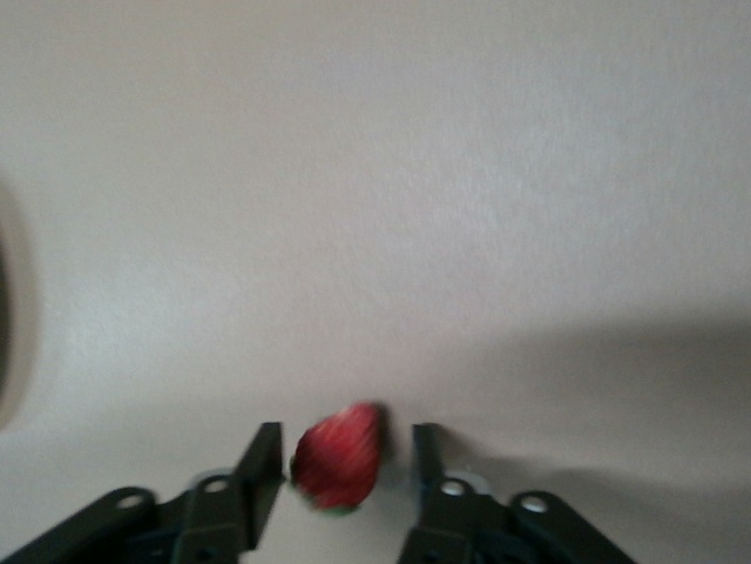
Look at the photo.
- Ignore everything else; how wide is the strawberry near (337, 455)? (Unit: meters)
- 0.028 meters
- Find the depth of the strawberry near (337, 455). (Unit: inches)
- 5.8 inches
